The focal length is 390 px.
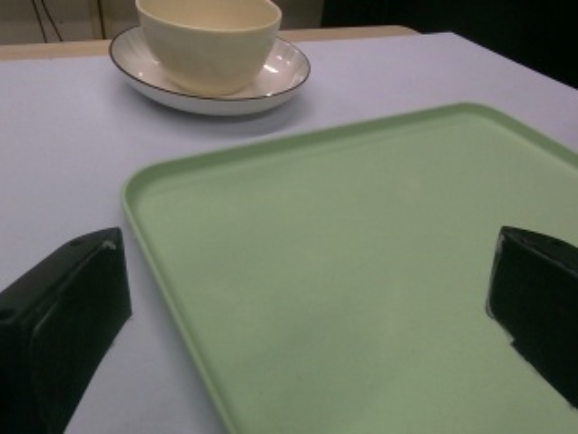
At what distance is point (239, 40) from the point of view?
11.52 inches

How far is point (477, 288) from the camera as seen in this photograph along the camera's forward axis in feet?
0.769

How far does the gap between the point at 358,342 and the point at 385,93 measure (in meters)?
0.314

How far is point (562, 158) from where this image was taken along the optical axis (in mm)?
371

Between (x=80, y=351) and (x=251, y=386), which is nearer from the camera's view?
(x=80, y=351)

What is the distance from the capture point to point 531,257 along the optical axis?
0.264 ft

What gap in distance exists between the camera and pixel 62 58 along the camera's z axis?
14.42 inches

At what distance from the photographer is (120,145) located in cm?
27.9

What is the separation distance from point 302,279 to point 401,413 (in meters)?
0.078

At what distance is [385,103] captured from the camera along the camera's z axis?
1.337ft

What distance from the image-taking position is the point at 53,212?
0.721 ft

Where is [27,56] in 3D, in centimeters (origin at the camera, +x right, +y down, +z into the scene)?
(-28.6, -17.5, 40.7)

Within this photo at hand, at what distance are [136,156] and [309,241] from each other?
140 mm

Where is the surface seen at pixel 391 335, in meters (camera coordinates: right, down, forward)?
(0.051, 0.059, 0.199)

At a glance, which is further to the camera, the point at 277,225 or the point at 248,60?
the point at 248,60

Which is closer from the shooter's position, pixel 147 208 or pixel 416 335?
pixel 416 335

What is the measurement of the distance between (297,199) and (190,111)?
0.388 feet

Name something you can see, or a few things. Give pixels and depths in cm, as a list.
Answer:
- tray (174, 263): 20.5 cm
- bowl (208, 42): 28.7 cm
